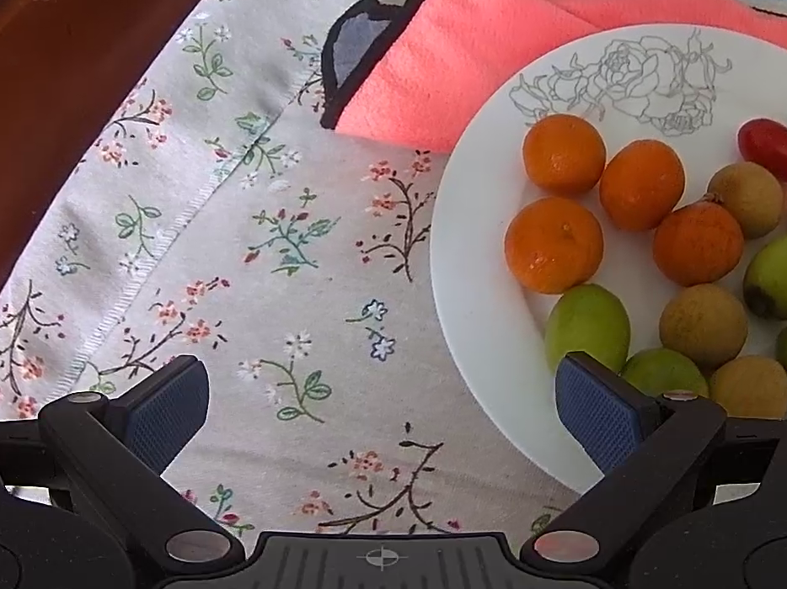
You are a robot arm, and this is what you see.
The estimated width of the tangerine at (554, 240) is 3.4 centimeters.
The direct distance between the tangerine at (554, 240) and the white plate at (680, 84) works out to 10.5 centimeters.
Of the floral cloth and the white plate, the camera is farther from the floral cloth.
